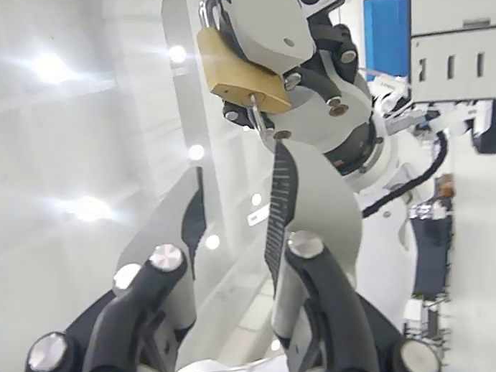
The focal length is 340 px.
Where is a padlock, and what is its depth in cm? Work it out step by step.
Position in the image: (240, 77)
Edge pixels: (222, 99), (249, 63)
Size in the image = sqrt((249 - 222)**2 + (99 - 63)**2) = 45 px
Real size ~ 2.1 cm
Distance = focal length * real size / size in the image = 340 * 2.1 / 45 = 15.9 cm
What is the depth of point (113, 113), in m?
4.14
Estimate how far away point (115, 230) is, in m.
4.16
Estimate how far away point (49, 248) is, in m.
3.60
